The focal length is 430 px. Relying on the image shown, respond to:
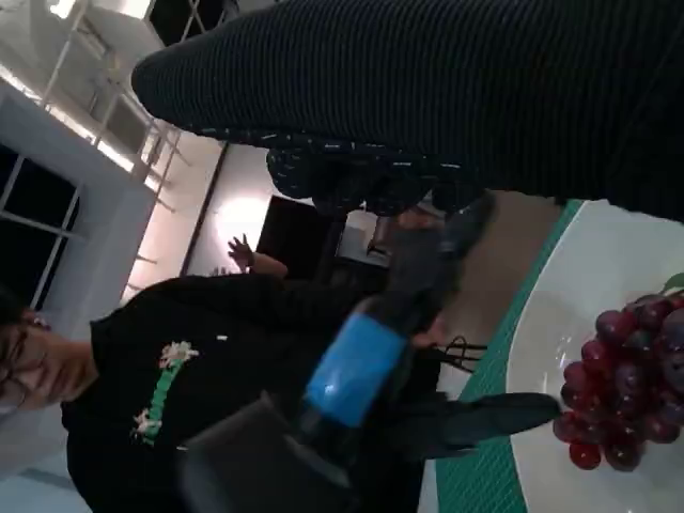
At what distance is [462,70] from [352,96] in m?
0.02

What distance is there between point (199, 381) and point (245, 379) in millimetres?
63

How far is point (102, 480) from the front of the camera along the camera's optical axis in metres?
0.59

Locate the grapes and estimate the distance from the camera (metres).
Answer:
(626, 390), 0.206 metres

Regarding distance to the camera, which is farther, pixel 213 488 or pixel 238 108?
pixel 213 488

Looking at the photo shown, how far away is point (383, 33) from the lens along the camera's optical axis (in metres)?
0.08

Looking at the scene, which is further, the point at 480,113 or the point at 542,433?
the point at 542,433

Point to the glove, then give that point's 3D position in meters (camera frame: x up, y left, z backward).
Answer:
[428, 86], at (0.029, -0.015, -0.075)

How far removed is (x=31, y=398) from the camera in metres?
0.56

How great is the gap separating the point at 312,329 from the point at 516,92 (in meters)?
0.67

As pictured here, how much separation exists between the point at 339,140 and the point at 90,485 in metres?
0.71

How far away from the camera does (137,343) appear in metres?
0.62

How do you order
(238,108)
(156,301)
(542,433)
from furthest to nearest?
(156,301)
(542,433)
(238,108)

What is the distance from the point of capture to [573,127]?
0.07 m

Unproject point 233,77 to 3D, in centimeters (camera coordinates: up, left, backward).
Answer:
(3.6, 2.2, -8.6)

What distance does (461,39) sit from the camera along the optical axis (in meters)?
0.07

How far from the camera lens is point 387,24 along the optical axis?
0.08 meters

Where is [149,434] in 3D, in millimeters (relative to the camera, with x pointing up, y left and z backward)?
(-241, 258, -575)

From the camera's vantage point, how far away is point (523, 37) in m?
0.07
